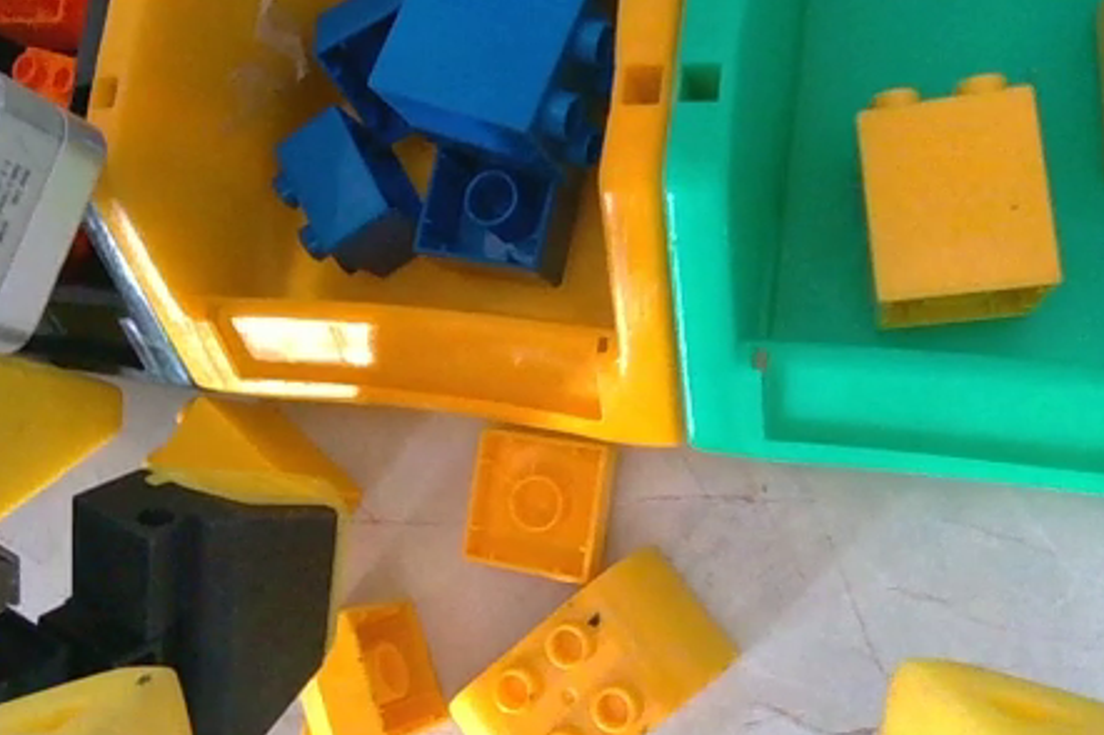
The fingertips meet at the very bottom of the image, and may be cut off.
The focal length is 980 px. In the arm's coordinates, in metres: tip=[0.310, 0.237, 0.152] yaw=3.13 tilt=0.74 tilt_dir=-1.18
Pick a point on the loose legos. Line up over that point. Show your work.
Loose legos: at (590, 681)
Spot straight below the gripper: (737, 620)
Gap right in the picture ≈ -0.029 m
Gap up in the picture ≈ -0.011 m
Picture right, in the arm's axes = (cos(yaw), sin(yaw)) = (cos(3.13), sin(3.13)) = (-1.000, 0.012)
Picture up, in the arm's axes = (-sin(yaw), cos(yaw)) = (-0.012, -1.000)
Move = gap right · picture right + gap up · picture up = -0.029 · (-1.000, 0.012) + (-0.011) · (-0.012, -1.000) = (0.029, 0.011) m
New position = tip + move = (0.310, 0.237) + (0.029, 0.011) = (0.339, 0.248) m
Distance to move = √(0.029² + 0.011²) = 0.031 m
Lined up already (within 0.02 m)? 0.031 ≥ 0.02, so no
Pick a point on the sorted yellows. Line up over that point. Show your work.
Sorted yellows: at (957, 206)
Spot straight below the gripper: (737, 620)
Gap right in the picture ≈ 0.050 m
Gap up in the picture ≈ 0.078 m
Picture right, in the arm's axes = (cos(yaw), sin(yaw)) = (cos(3.13), sin(3.13)) = (-1.000, 0.012)
Picture up, in the arm's axes = (-sin(yaw), cos(yaw)) = (-0.012, -1.000)
Move = gap right · picture right + gap up · picture up = 0.050 · (-1.000, 0.012) + 0.078 · (-0.012, -1.000) = (-0.051, -0.077) m
New position = tip + move = (0.310, 0.237) + (-0.051, -0.077) = (0.259, 0.160) m
Distance to move = √((-0.051)² + (-0.077)²) = 0.092 m
Lined up already (within 0.02 m)? 0.092 ≥ 0.02, so no
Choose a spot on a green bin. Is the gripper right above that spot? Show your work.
Green bin: at (977, 431)
Spot straight below the gripper: (737, 620)
Gap right in the picture ≈ 0.050 m
Gap up in the picture ≈ 0.036 m
Picture right, in the arm's axes = (cos(yaw), sin(yaw)) = (cos(3.13), sin(3.13)) = (-1.000, 0.012)
Picture up, in the arm's axes = (-sin(yaw), cos(yaw)) = (-0.012, -1.000)
Move = gap right · picture right + gap up · picture up = 0.050 · (-1.000, 0.012) + 0.036 · (-0.012, -1.000) = (-0.050, -0.035) m
New position = tip + move = (0.310, 0.237) + (-0.050, -0.035) = (0.260, 0.202) m
Distance to move = √((-0.050)² + (-0.035)²) = 0.061 m
Lined up (within 0.02 m)? 0.061 ≥ 0.02, so no
